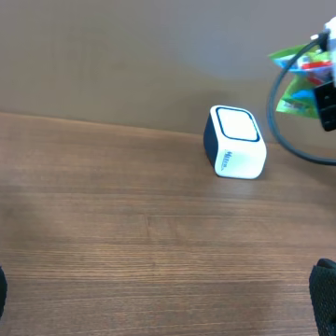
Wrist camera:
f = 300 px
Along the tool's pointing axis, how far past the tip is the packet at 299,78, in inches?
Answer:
13.4 inches.
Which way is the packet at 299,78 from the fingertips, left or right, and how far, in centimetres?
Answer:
18.4 centimetres to the right.
